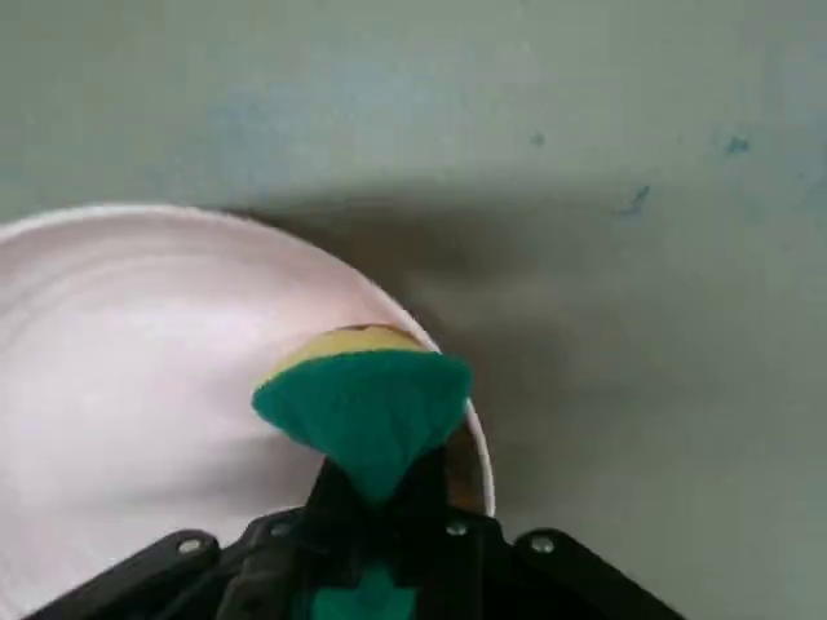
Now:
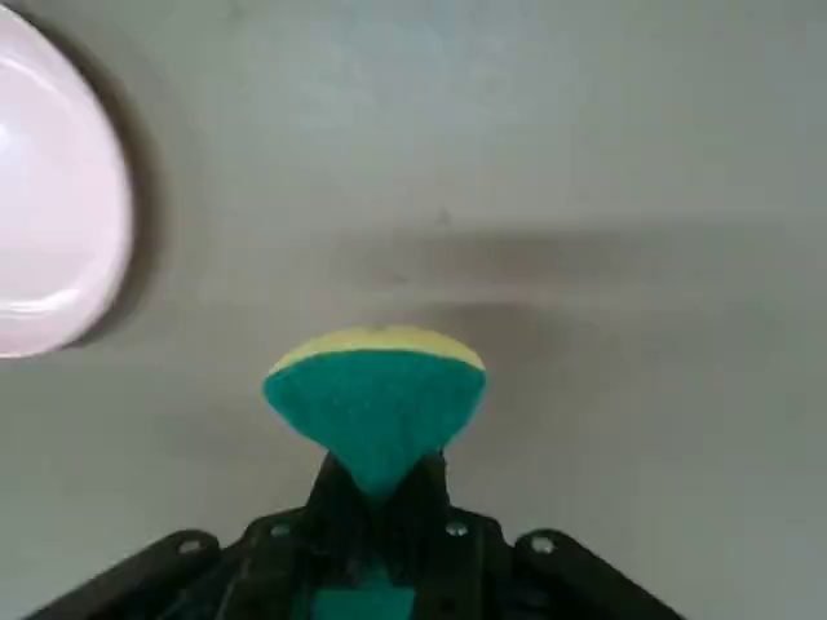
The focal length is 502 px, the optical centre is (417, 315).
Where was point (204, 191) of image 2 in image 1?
[561, 460]
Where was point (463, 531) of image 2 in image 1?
on the gripper
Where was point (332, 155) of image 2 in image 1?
[775, 390]
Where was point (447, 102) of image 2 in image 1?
out of view
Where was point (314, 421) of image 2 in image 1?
moved
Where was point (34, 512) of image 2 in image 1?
out of view
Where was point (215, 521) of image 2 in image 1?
out of view
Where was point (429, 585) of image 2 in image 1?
on the gripper
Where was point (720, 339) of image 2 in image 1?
out of view
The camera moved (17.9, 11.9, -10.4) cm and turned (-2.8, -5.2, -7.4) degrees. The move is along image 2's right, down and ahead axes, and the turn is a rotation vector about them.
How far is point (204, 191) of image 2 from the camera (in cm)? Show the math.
Same point in image 1: (561, 460)
Lens distortion: small
Without the rotation = (561, 460) rotated by (2.8, 5.2, 7.4) degrees = (590, 458)
Shift in x = 590 - 204 = 386 px
Pixels from centre = 590 - 417 = 173 px
Depth = (focal length × move right - pixels from centre × move ahead) / shift = (502 × 17.9 - 173 × (-10.4)) / 386 = (8985.8 - (-1799.2)) / 386 = 10785 / 386 = 27.9 cm
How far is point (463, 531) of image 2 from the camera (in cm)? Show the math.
Same point in image 1: it moves with the camera, so can't triangulate
Depth ≈ 10.3 cm
